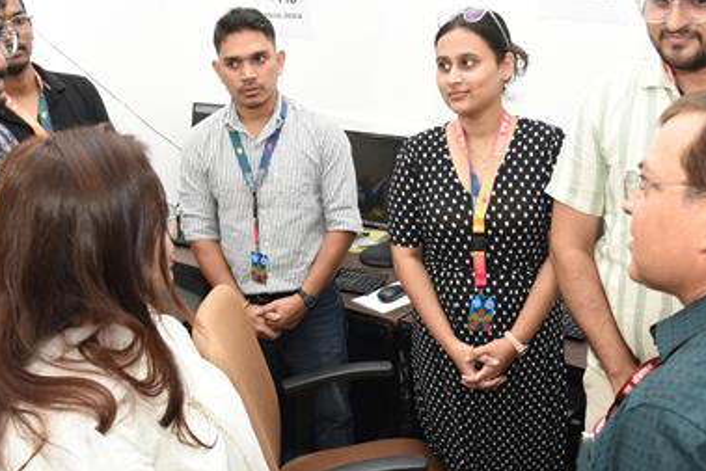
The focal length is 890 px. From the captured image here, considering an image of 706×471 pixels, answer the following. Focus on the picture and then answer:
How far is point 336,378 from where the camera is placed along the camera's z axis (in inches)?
96.6

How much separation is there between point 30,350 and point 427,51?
8.14 ft

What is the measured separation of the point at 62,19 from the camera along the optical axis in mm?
4370

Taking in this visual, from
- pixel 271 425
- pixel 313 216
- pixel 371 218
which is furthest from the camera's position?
pixel 371 218

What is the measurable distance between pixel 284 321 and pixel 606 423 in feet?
5.86

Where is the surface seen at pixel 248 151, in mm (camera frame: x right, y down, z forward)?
(-330, -264, 2863)

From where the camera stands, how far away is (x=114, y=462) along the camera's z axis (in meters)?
1.13

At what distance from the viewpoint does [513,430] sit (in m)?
2.30

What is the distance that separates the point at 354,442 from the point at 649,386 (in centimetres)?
222

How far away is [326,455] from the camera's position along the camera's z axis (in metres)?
2.46

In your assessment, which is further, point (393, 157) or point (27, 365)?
point (393, 157)

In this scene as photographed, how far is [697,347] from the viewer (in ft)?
3.36

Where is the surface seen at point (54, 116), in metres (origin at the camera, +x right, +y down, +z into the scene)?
(-0.98, -0.39, 3.00)

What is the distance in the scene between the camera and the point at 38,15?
435 centimetres

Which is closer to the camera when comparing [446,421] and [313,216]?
[446,421]

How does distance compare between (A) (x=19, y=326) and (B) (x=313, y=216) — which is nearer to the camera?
(A) (x=19, y=326)

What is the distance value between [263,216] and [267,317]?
12.7 inches

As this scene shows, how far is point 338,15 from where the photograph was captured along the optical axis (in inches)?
143

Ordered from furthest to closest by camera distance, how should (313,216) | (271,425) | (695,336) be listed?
(313,216), (271,425), (695,336)

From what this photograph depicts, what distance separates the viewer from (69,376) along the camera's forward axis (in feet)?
3.87

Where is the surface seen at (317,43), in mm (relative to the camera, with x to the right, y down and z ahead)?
(-144, -788, 3728)

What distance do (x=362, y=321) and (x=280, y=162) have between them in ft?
2.73

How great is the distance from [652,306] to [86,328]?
1.18 metres
